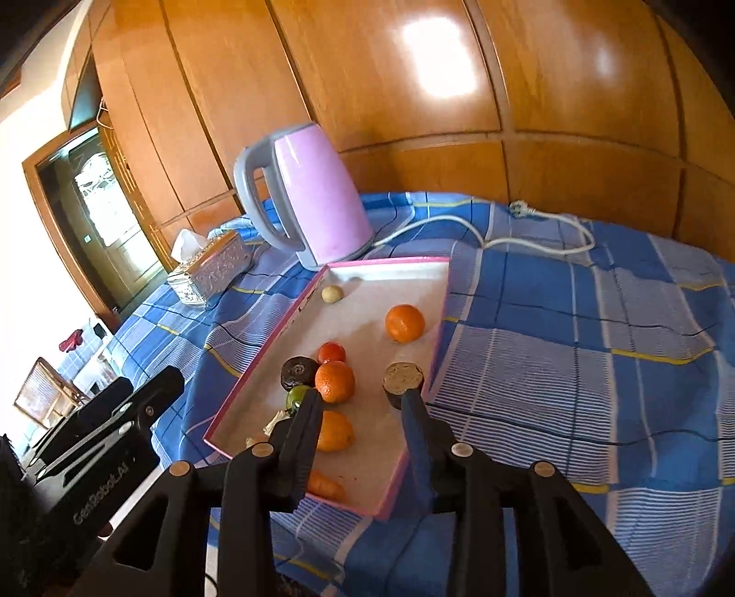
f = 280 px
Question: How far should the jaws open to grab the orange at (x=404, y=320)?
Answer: 0.040 m

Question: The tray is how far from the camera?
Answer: 0.202 m

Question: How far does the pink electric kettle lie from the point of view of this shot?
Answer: 0.406 m

